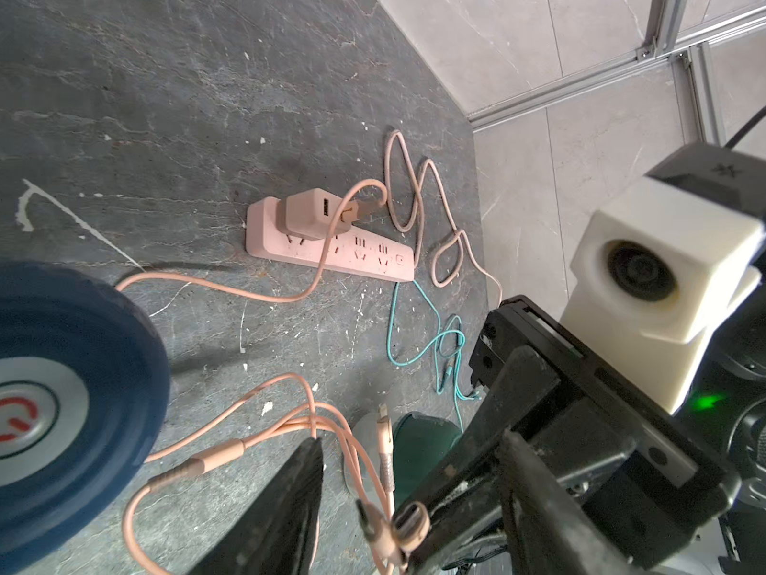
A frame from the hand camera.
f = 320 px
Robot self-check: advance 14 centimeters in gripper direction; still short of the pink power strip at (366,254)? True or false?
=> True.
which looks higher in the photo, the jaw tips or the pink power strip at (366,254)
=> The pink power strip at (366,254).
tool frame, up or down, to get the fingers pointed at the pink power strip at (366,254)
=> Down.
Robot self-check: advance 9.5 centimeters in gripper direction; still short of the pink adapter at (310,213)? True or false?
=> True.
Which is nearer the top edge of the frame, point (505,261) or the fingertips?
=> Point (505,261).
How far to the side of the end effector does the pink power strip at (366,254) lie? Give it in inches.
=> 1.9 inches to the left.
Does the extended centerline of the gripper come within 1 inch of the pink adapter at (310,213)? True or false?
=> False.
